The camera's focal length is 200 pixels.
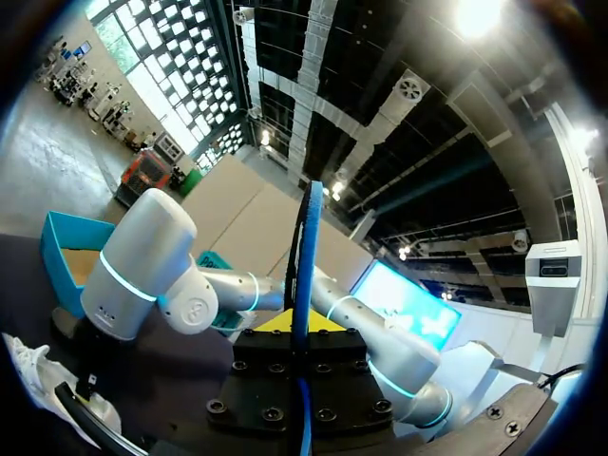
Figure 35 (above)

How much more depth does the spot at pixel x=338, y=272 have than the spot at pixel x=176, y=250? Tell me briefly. Roughly 1.9 meters farther from the camera.
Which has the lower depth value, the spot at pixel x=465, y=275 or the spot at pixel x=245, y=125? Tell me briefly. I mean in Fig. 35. The spot at pixel x=465, y=275.
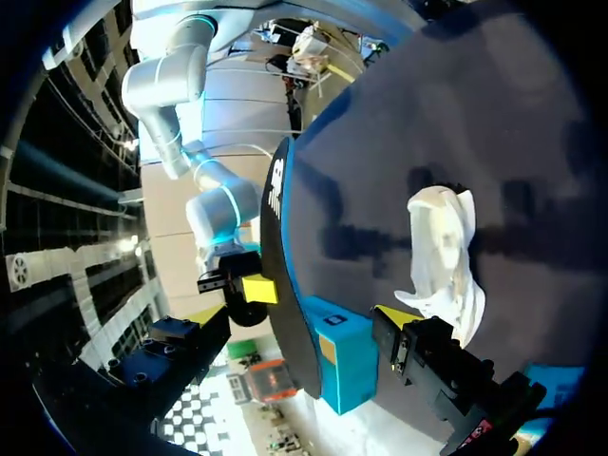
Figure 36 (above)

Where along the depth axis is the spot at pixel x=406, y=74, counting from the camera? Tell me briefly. The depth is 0.3 meters.
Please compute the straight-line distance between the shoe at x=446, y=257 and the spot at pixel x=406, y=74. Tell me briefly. About 0.4 meters, straight-line.
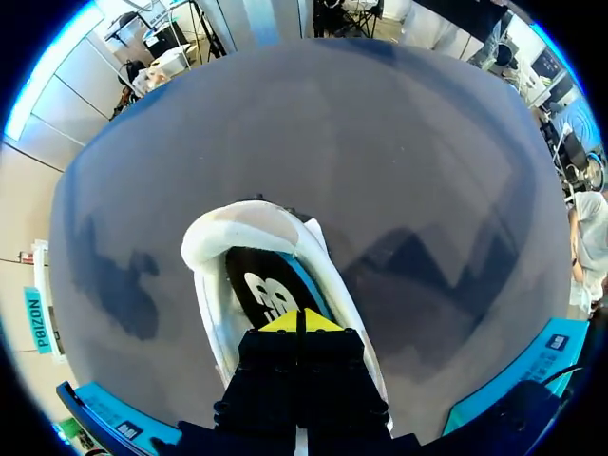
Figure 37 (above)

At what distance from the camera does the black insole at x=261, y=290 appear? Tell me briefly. The camera is 0.1 meters from the black insole at x=261, y=290.
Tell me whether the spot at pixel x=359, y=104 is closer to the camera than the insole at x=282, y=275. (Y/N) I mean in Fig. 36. N
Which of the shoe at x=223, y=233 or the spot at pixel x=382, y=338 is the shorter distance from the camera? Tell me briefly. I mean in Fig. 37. I'd say the shoe at x=223, y=233.
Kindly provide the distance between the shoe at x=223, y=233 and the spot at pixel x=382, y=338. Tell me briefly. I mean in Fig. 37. It comes to 0.2 meters.
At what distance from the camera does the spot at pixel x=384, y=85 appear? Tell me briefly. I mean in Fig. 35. Close to 3.8 meters.
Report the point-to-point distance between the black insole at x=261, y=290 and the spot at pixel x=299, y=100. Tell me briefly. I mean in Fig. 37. Best guess: 0.2 meters.
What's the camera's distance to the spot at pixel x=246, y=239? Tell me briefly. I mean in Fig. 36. It's 2.2 meters away.
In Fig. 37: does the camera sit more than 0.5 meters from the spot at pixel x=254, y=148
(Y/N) N
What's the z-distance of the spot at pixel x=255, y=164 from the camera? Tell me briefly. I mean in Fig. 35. Looks like 9.6 meters.
